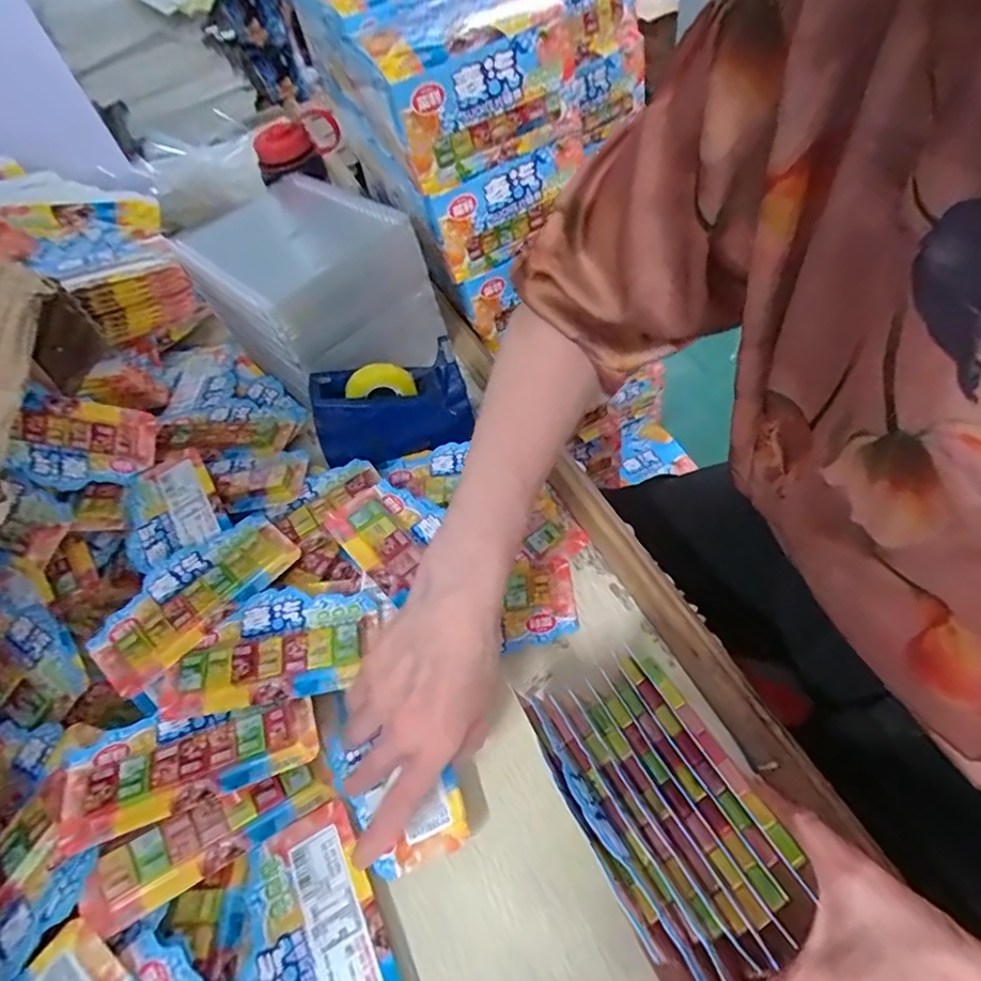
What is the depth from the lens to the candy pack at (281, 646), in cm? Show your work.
Edge pixels: (155, 684), (363, 643)
Actual size parallel to the image plane ≈ 14.6 cm
Size in the image = √((363 - 155)² + (684 - 643)²) = 212 px
Focal length ≈ 590 px
Distance from the camera = focal length · actual size / size in the image = 590 · 14.6 / 212 = 40.6 cm
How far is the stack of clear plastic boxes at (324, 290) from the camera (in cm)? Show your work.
Edge pixels: (304, 175), (407, 367)
Actual size parallel to the image plane ≈ 21.0 cm
Size in the image = √((407 - 304)² + (367 - 175)²) = 218 px
Distance from the camera = focal length · actual size / size in the image = 590 · 21.0 / 218 = 56.8 cm
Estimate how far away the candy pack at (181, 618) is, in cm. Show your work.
Edge pixels: (101, 671), (274, 525)
Actual size parallel to the image plane ≈ 16.5 cm
Size in the image = √((274 - 101)² + (671 - 525)²) = 226 px
Distance from the camera = focal length · actual size / size in the image = 590 · 16.5 / 226 = 43.1 cm
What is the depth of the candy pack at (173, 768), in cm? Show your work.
Edge pixels: (58, 813), (313, 712)
Actual size parallel to the image plane ≈ 17.1 cm
Size in the image = √((313 - 58)² + (813 - 712)²) = 274 px
Distance from the camera = focal length · actual size / size in the image = 590 · 17.1 / 274 = 36.8 cm
